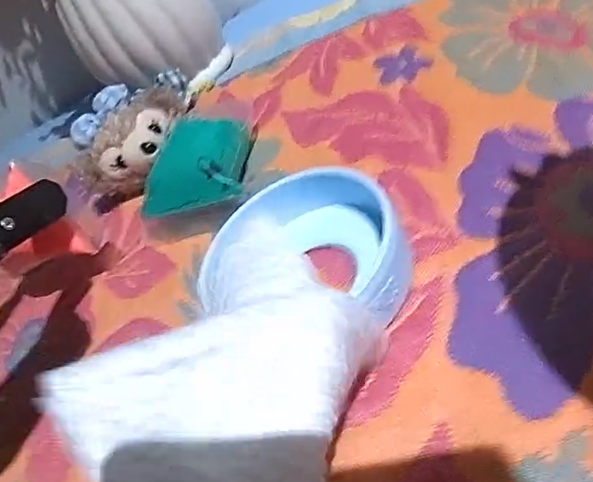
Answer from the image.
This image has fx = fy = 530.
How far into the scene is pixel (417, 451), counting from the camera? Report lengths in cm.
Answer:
roughly 12.1 centimeters
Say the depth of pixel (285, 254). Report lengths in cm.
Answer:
roughly 17.1 centimeters
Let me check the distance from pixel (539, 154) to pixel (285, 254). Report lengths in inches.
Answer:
roughly 3.7 inches
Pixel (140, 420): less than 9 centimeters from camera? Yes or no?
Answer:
no
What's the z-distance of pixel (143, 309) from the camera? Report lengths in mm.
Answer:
roughly 207 millimeters
